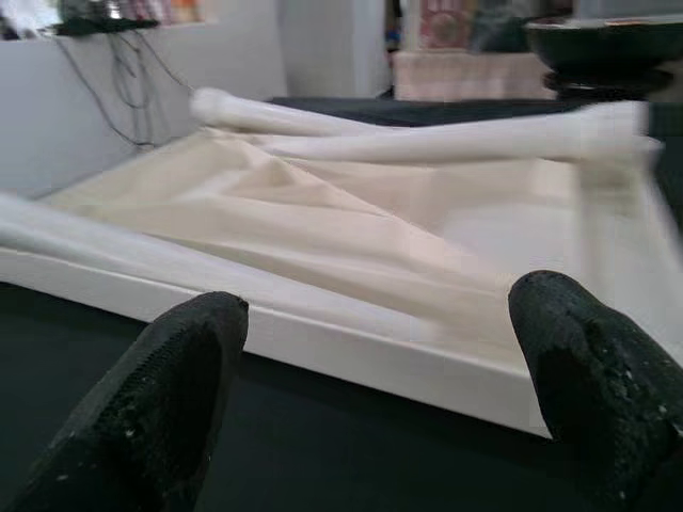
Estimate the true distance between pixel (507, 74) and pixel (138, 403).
1.285 m
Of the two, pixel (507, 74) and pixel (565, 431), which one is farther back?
Pixel (507, 74)
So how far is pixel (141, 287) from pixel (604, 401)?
0.204 m
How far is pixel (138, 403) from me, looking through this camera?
0.061 m
